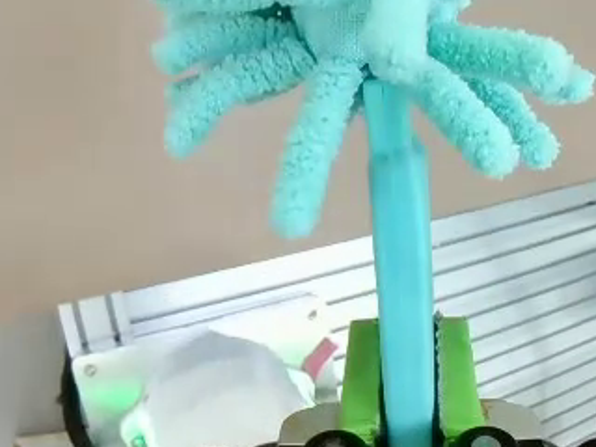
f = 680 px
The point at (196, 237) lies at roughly 44.8 centimeters from the camera.
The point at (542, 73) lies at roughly 11.7 centimeters from the camera.
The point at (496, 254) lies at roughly 71.3 centimeters from the camera.
